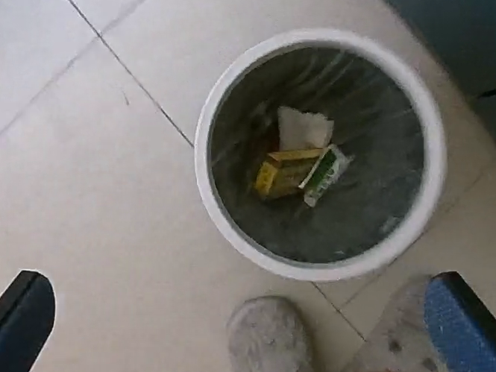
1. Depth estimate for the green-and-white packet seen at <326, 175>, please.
60.6 centimetres
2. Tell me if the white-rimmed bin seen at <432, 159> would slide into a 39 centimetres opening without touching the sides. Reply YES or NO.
YES
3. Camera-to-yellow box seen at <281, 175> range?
58.1 centimetres
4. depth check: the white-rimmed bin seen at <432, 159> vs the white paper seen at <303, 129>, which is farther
the white paper
